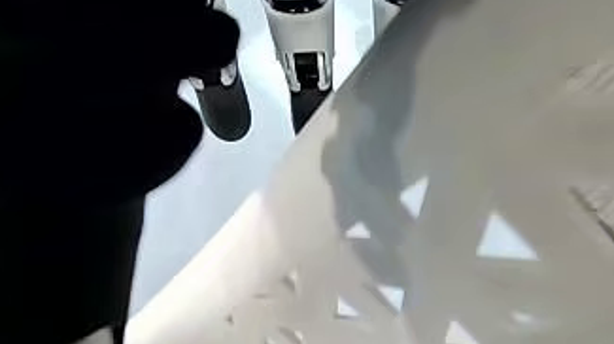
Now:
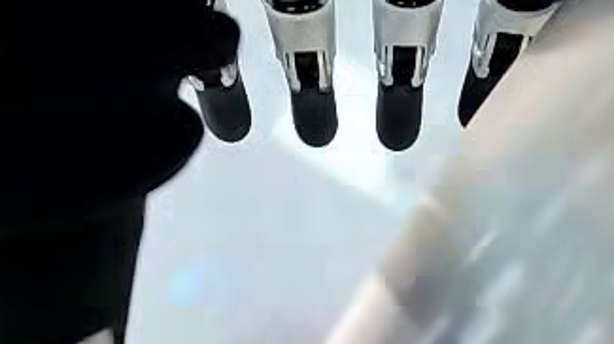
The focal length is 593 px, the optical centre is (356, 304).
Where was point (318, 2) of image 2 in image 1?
on the gripper
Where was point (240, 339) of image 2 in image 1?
hidden
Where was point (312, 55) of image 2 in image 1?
on the gripper
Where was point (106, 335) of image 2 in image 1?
on the gripper
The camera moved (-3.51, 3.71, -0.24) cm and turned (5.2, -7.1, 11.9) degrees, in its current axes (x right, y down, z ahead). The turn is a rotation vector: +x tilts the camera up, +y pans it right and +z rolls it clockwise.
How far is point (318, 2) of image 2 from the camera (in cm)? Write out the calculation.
Match in image 1: it moves with the camera, so can't triangulate
Estimated depth ≈ 12.7 cm
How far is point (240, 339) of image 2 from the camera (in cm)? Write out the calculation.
Match in image 1: hidden, so can't triangulate
Estimated depth ≈ 39.9 cm
